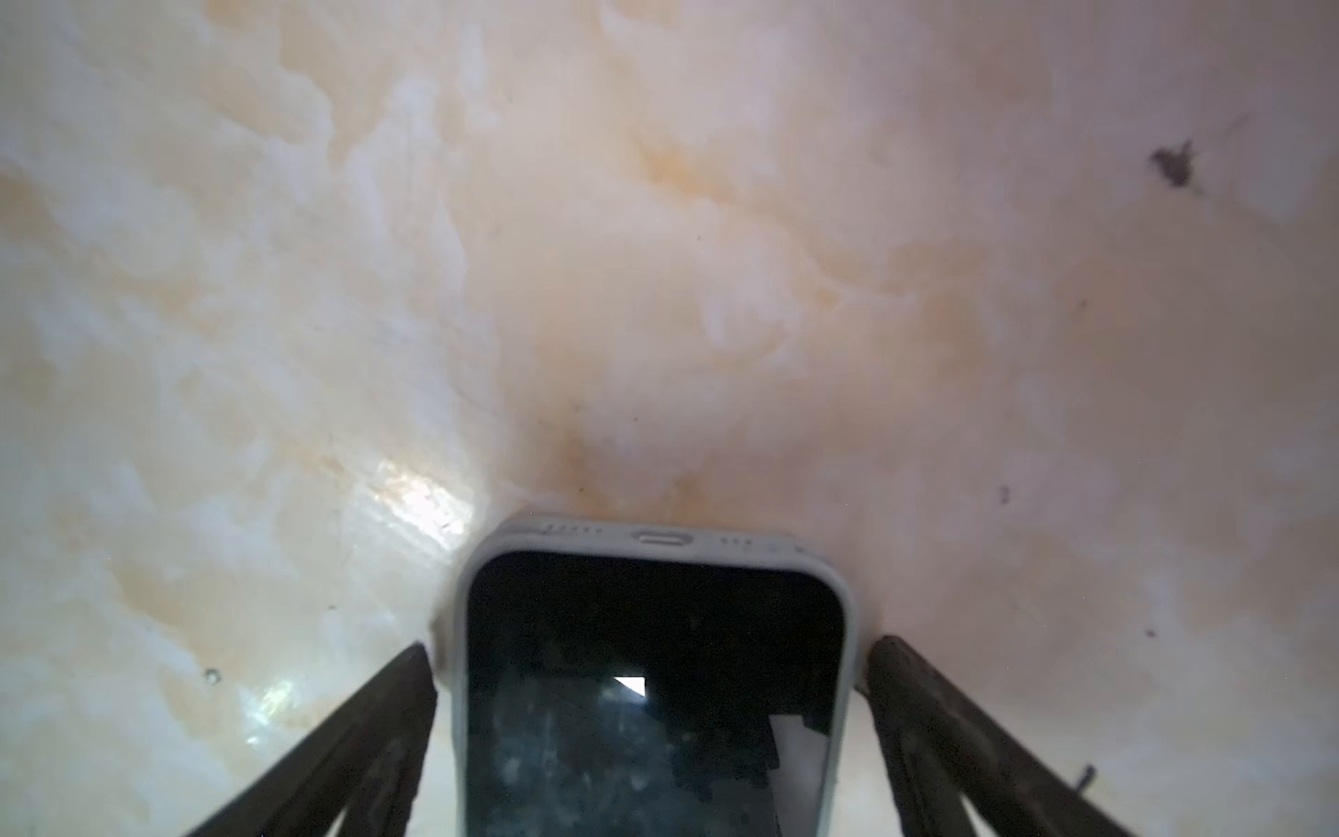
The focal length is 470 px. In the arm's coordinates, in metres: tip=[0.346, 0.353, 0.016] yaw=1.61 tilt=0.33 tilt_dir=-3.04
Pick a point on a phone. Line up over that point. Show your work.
Phone: pixel (653, 695)
Where the gripper would land: (656, 670)
Offset right in the picture: about 0.000 m
Offset up in the picture: about -0.001 m
Picture right, in the arm's axes = (cos(yaw), sin(yaw)) = (cos(1.61), sin(1.61)) = (-0.039, 0.999)
Picture up, in the arm's axes = (-sin(yaw), cos(yaw)) = (-0.999, -0.039)
Move = offset right * picture right + offset up * picture up = 0.000 * (-0.039, 0.999) + (-0.001) * (-0.999, -0.039) = (0.001, 0.000) m
Goal = tip + move = (0.346, 0.353) + (0.001, 0.000) = (0.347, 0.353) m
Distance to move = sqrt(0.001^2 + 0.000^2) = 0.001 m
Lined up already (within 0.02 m)? 0.001 < 0.02, so yes
